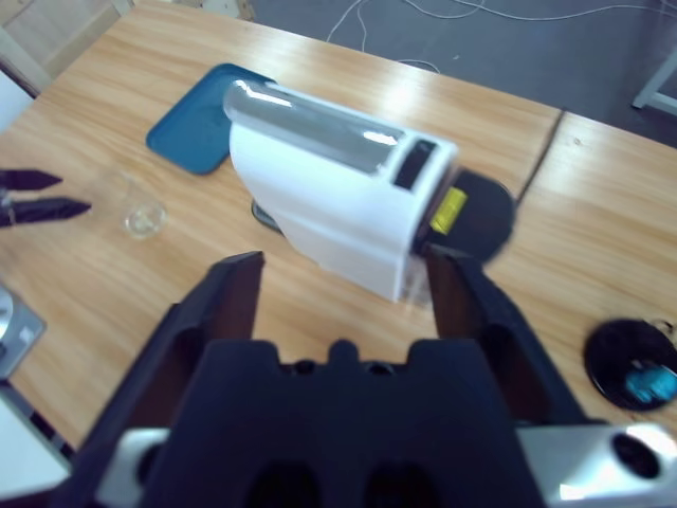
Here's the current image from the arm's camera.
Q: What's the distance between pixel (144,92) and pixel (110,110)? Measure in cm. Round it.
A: Somewhere around 8 centimetres.
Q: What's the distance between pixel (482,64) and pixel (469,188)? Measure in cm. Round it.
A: Somewhere around 172 centimetres.
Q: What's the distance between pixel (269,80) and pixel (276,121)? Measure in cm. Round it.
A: Somewhere around 40 centimetres.
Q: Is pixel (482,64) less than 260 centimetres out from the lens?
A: yes
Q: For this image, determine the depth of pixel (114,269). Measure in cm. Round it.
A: I'd say 49 centimetres.
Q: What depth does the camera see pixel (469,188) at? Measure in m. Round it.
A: Its depth is about 0.29 metres.
